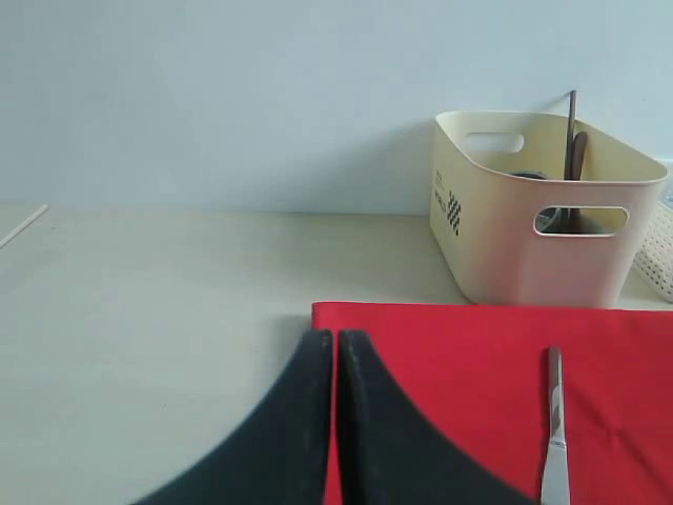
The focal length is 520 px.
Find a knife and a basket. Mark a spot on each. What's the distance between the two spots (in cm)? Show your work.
Knife: pixel (554, 476), depth: about 33.6 cm
Basket: pixel (503, 262), depth: about 47.0 cm
Difference in the image plane: about 12.9 cm
Depth difference = 47.0 - 33.6 = 13.4 cm
Total distance = sqrt(difference in the image plane^2 + depth difference^2) = sqrt(12.9^2 + 13.4^2) = 18.6 cm
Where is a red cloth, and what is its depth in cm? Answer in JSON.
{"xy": [470, 363], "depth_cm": 40.7}
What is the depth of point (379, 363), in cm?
9.9
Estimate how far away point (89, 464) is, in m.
0.338
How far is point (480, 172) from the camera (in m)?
0.461
